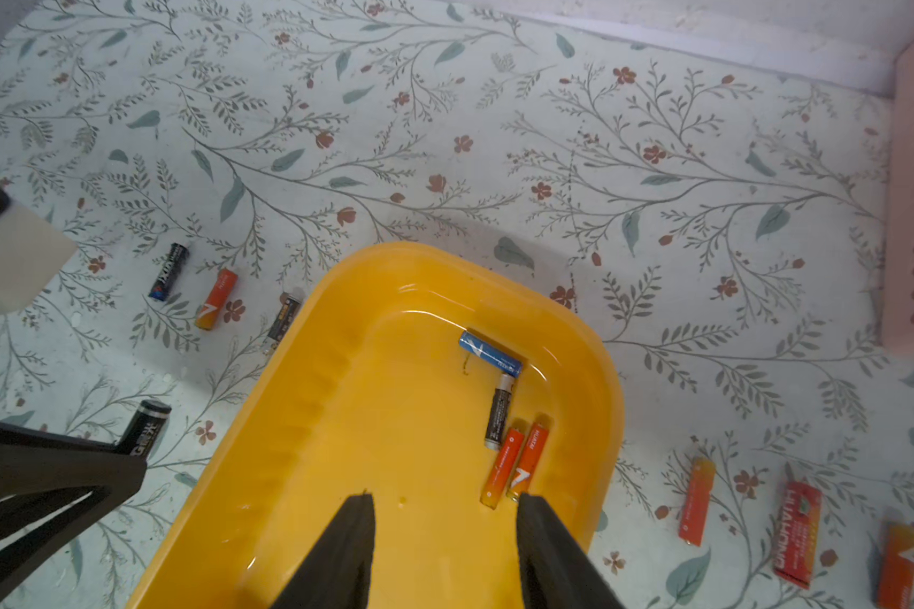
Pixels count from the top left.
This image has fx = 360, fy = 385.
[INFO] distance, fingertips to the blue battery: 14.2 cm
